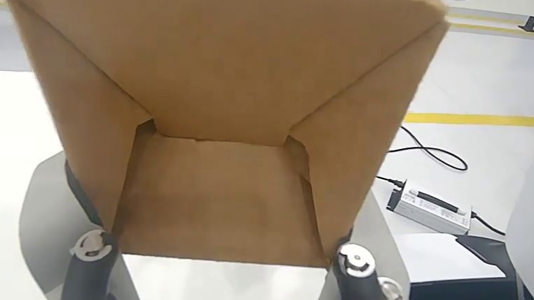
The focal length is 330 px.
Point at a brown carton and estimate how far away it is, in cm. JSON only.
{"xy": [229, 88], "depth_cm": 8.4}
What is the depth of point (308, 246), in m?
0.11
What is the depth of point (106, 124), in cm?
9.2
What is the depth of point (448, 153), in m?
1.55
